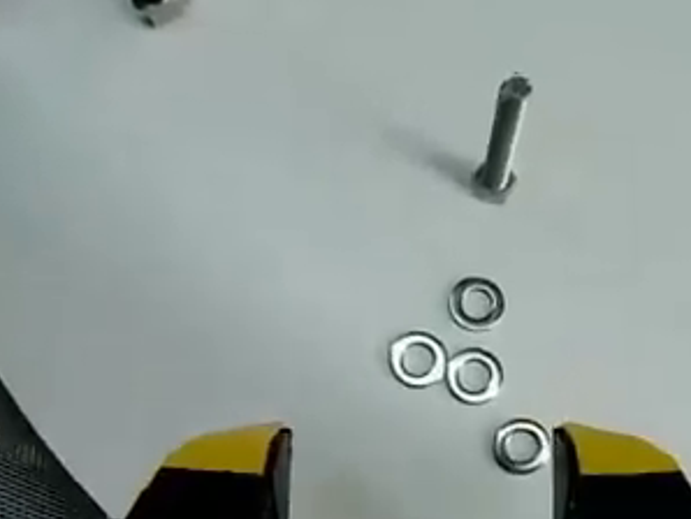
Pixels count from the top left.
Is the point at (212, 288) nearer to the camera than the threaded stud @ (502, 137), or the other way round? Tell me briefly. Answer: Looks like the threaded stud @ (502, 137).
Is the point at (40, 357) nearer to the camera than the point at (541, 506), or the other way round? Tell me briefly. Answer: Looks like the point at (541, 506).
Is the point at (673, 283) nearer to the camera than the point at (367, 70), or the other way round? Tell me briefly. Answer: Looks like the point at (673, 283).
